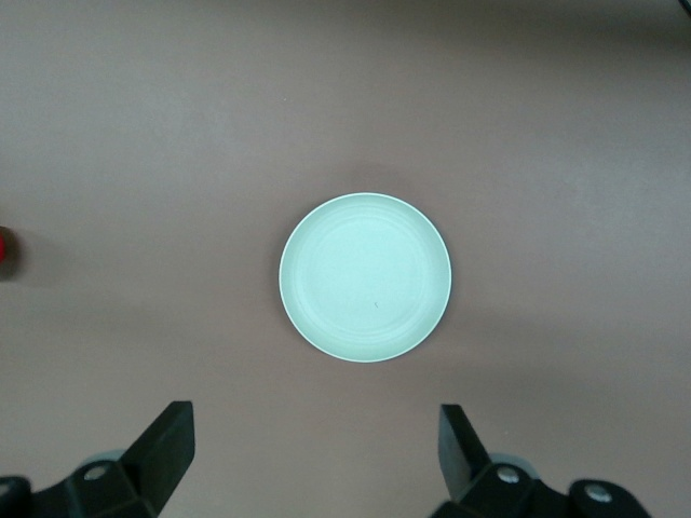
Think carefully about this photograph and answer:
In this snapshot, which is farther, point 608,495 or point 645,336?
point 645,336

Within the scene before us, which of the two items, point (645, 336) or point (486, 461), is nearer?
point (486, 461)

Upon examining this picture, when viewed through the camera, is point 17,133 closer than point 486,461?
No

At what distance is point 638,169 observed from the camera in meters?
0.55

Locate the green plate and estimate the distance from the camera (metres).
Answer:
(365, 276), 0.566 metres

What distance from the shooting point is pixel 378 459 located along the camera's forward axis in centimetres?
60.2

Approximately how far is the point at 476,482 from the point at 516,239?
1.650 ft

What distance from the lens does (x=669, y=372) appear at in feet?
1.89

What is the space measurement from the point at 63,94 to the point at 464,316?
62.0 cm

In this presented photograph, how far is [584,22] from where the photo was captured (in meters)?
0.53

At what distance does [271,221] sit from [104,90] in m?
0.28

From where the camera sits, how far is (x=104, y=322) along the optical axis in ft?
1.94

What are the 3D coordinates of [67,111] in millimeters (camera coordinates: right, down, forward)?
(-378, -201, 556)

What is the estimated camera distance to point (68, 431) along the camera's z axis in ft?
2.00

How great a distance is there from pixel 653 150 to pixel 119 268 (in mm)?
737

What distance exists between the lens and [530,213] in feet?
1.82

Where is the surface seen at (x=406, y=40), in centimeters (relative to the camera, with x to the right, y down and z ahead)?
(7.5, -28.3, 53.3)

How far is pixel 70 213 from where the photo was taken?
57.3 centimetres
